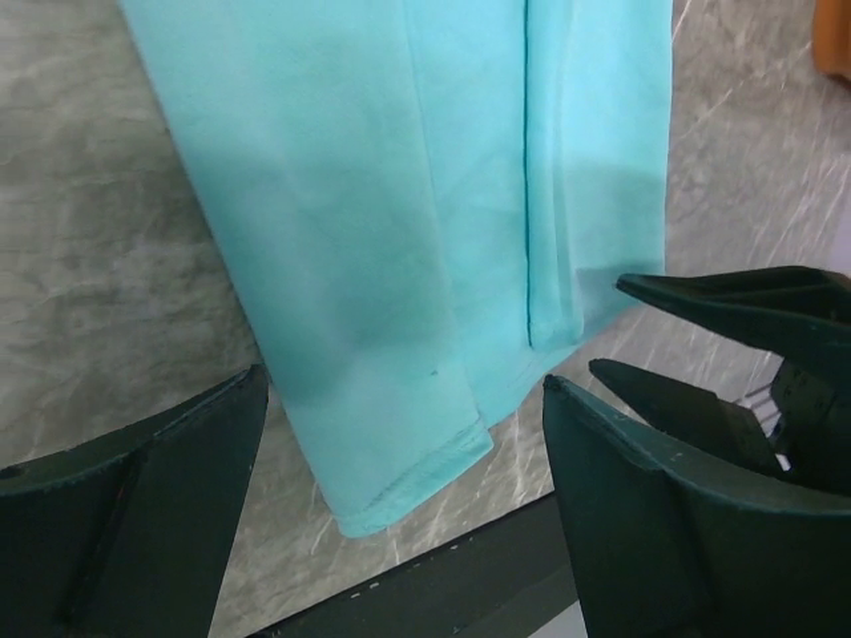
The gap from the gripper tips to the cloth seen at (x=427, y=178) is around 9 cm.
